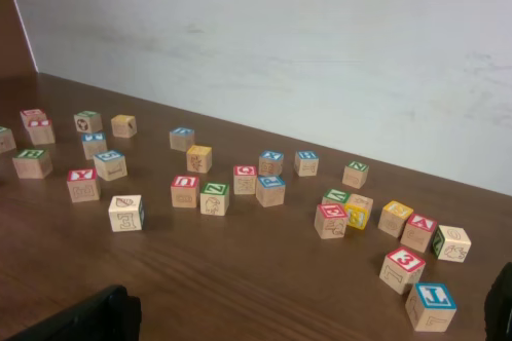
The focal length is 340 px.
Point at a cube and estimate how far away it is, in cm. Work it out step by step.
Location: (430, 306)
Edges: (405, 307), (455, 307)
Size in pixels = 455 - 405 = 50 px
Real size ~ 4.4 cm
Depth = focal length * real size / size in pixels = 340 * 4.4 / 50 = 29.9 cm
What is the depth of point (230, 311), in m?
0.297
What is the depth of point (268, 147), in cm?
62.4
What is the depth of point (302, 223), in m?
0.425
